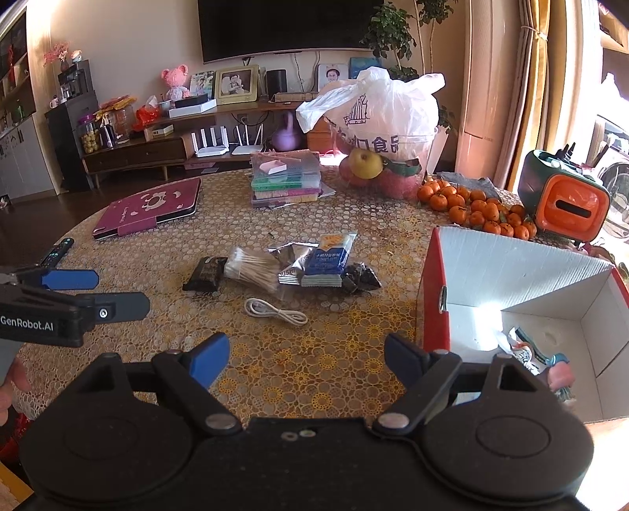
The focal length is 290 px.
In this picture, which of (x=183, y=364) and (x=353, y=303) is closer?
(x=183, y=364)

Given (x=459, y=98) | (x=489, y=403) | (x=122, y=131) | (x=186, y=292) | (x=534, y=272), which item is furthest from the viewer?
(x=122, y=131)

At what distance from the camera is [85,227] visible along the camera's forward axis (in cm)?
56.0

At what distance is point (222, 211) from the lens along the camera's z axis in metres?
0.548

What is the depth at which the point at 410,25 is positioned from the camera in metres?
1.139

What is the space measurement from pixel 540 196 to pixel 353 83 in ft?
1.317

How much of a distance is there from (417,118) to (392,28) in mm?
1236

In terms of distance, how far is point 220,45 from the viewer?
1.470 m

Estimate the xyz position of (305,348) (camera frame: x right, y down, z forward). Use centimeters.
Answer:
(-0.3, 8.6, 30.7)

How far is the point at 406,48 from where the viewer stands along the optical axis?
118.9 cm

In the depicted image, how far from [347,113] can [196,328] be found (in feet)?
1.367

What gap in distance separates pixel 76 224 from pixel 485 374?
239.5cm

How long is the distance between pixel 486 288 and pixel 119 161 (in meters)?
2.454

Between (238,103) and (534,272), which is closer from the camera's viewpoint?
(534,272)

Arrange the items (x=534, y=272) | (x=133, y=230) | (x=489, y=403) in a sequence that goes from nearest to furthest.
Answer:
(x=489, y=403)
(x=534, y=272)
(x=133, y=230)

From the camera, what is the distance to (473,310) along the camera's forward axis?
1.071 feet

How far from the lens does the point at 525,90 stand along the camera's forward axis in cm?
89.1

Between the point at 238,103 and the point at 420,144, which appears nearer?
the point at 420,144

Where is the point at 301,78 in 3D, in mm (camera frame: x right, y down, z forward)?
(-47, -1249, 1642)

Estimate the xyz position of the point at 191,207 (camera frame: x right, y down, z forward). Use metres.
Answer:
(-0.228, -0.118, 0.533)

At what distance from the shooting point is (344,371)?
28.4 centimetres

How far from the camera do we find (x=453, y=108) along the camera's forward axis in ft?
4.586

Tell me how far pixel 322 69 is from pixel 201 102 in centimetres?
81.4
